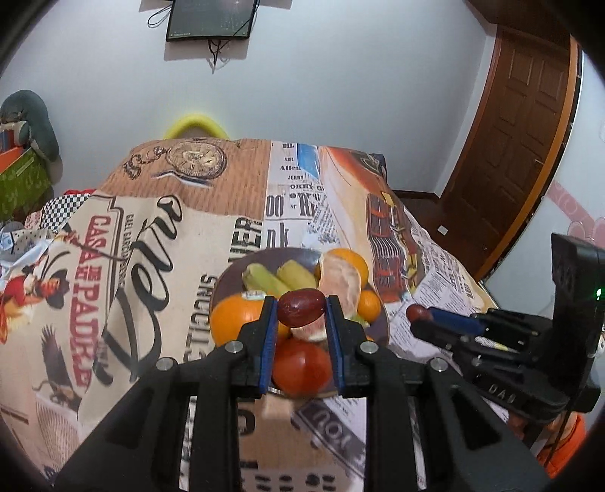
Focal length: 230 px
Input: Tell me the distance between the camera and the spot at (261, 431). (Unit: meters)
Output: Approx. 0.148m
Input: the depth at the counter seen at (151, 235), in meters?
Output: Approx. 0.252m
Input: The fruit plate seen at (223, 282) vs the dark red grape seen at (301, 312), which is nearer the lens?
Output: The dark red grape
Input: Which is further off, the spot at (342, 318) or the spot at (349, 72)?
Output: The spot at (349, 72)
